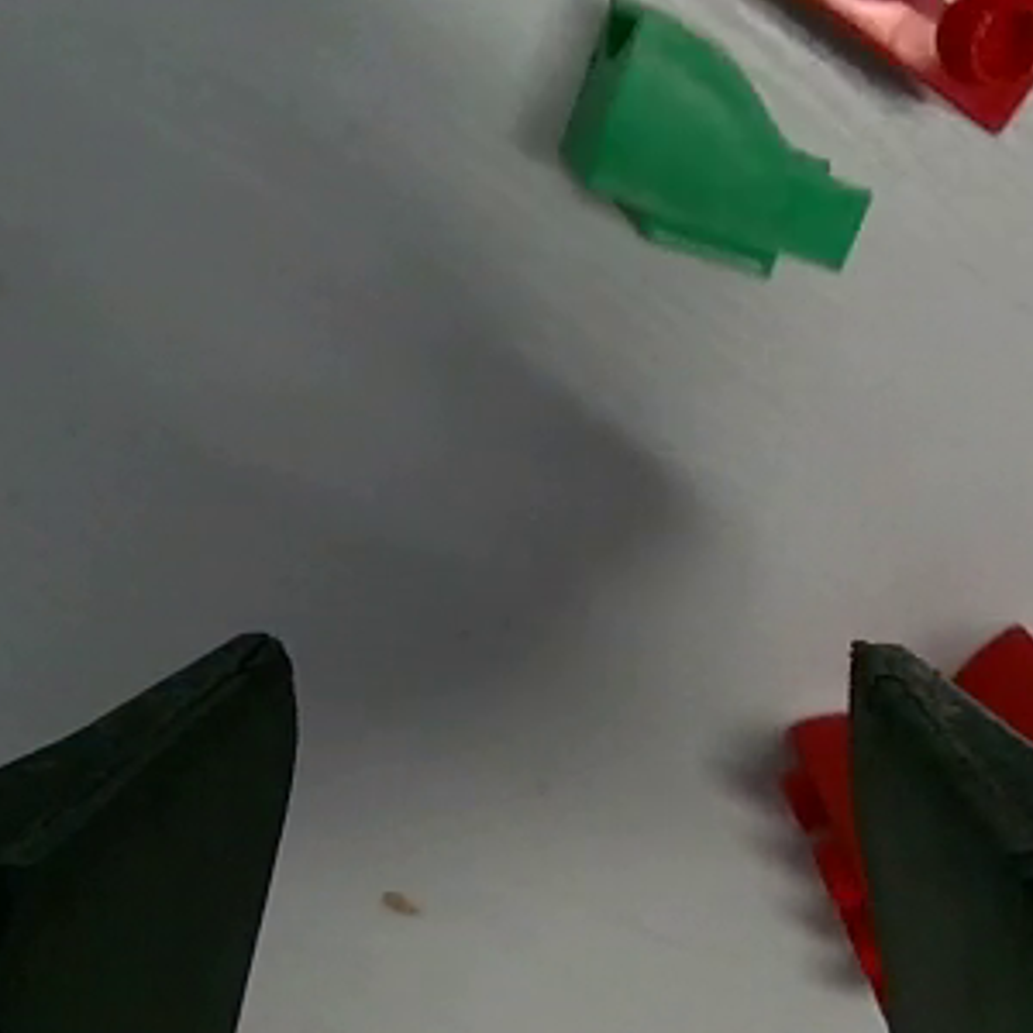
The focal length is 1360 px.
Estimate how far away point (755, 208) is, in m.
0.148
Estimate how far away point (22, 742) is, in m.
0.181
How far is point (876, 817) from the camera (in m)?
0.131
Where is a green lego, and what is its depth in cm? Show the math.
Location: (666, 136)
Endpoints: (589, 66), (838, 268)
Size in pixels = sqrt((838 - 589)^2 + (268 - 66)^2) = 321 px
Actual size ≈ 3.6 cm
Distance = focal length * actual size / size in pixels = 1360 * 3.6 / 321 = 15.3 cm
